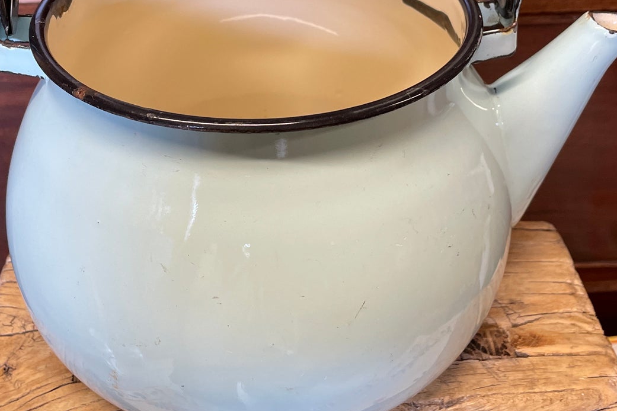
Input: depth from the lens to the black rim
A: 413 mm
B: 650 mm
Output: A
